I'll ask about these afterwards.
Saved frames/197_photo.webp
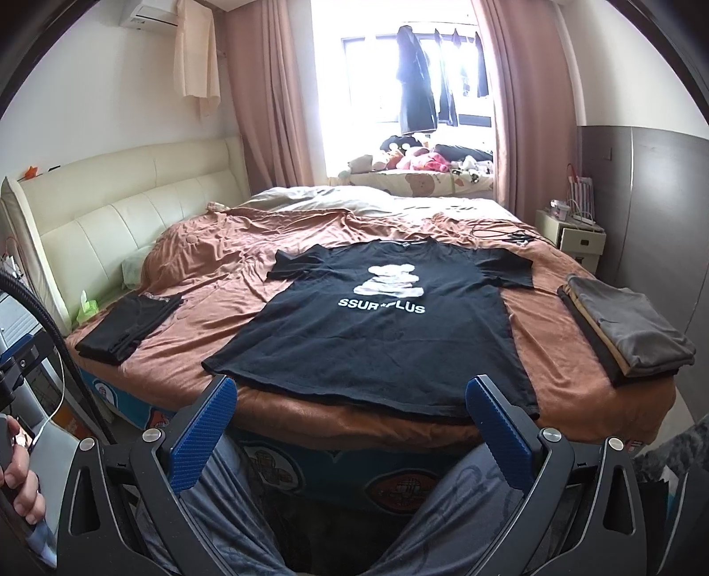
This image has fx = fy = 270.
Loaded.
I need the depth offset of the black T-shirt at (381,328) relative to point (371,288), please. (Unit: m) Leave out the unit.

-0.16

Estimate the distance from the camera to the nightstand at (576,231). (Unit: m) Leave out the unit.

1.16

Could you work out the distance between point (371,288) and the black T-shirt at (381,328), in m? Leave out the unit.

0.18

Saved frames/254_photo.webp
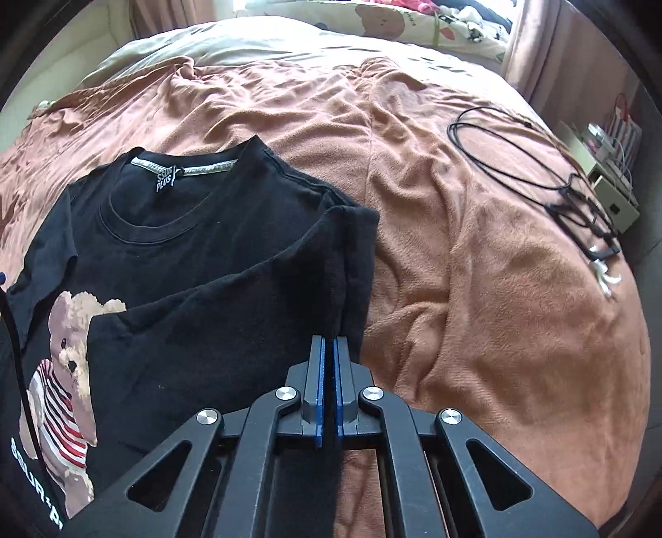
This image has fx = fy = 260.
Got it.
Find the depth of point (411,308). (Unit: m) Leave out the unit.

0.19

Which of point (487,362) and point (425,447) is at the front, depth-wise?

point (425,447)

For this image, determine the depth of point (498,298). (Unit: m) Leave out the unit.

0.17

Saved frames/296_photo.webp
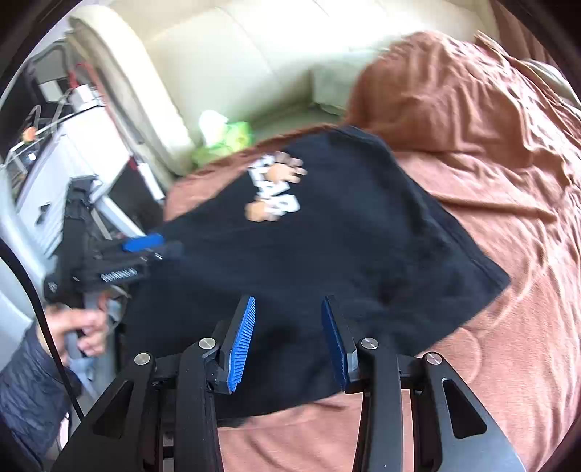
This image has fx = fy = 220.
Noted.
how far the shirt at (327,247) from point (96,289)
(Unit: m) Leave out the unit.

0.22

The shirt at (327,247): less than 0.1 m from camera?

No

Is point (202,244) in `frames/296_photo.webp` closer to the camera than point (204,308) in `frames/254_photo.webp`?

No

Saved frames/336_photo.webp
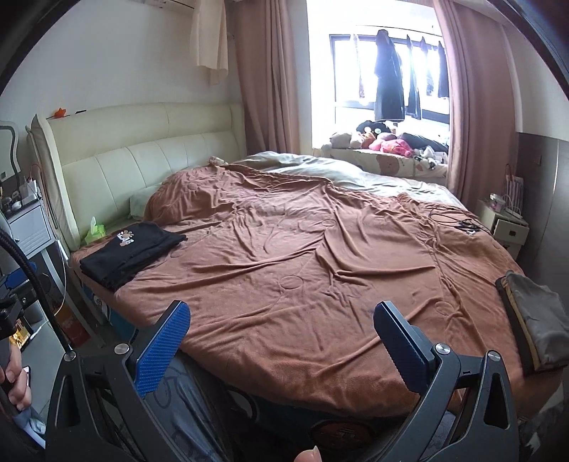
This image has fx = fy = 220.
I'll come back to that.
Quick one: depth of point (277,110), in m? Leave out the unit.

1.87

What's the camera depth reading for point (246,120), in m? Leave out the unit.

2.02

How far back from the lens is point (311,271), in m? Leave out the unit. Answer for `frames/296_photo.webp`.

0.18

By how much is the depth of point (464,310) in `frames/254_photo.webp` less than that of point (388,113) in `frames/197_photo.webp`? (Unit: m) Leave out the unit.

1.89

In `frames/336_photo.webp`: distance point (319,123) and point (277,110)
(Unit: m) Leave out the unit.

0.43

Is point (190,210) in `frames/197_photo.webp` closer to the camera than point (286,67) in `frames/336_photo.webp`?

Yes

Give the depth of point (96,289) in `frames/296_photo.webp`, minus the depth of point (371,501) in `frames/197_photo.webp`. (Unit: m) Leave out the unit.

-0.29

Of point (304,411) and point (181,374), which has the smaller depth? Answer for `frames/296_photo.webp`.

point (181,374)

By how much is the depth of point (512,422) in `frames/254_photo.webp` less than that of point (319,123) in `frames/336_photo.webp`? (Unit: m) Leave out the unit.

1.86

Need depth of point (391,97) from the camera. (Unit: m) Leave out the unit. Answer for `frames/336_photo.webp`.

1.69

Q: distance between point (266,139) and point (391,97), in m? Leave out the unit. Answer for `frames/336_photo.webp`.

1.33

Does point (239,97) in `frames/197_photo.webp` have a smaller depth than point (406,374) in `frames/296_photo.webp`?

No

